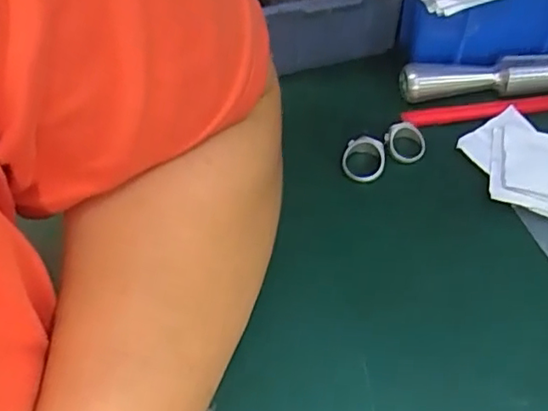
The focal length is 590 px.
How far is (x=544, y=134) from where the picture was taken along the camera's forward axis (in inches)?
12.83

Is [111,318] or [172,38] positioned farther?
[111,318]

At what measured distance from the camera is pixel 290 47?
1.159ft

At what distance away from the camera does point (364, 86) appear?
1.190 ft

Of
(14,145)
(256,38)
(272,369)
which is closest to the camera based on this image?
(14,145)

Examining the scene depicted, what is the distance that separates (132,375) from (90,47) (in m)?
0.11

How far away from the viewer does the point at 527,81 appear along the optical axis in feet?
1.12

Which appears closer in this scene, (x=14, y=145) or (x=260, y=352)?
(x=14, y=145)

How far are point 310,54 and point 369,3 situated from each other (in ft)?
0.17

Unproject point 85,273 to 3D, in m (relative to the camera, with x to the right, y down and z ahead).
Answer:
(-0.067, 0.025, 0.223)

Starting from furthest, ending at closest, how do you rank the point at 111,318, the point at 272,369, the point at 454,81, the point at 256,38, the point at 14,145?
the point at 454,81, the point at 272,369, the point at 256,38, the point at 111,318, the point at 14,145

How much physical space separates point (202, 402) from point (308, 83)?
214mm

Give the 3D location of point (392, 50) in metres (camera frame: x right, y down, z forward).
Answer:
(0.073, -0.095, 0.360)

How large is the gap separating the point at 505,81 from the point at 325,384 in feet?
0.69

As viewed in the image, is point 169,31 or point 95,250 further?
point 95,250

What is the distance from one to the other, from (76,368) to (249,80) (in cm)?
12.3

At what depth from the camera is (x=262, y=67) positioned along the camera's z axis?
247mm

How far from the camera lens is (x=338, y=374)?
10.08 inches

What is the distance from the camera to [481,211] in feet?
0.99

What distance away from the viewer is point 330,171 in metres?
0.33

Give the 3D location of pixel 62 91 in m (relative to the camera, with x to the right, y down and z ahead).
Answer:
(-0.060, -0.032, 0.180)

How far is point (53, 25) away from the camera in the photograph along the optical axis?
167mm

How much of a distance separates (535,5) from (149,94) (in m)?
0.24
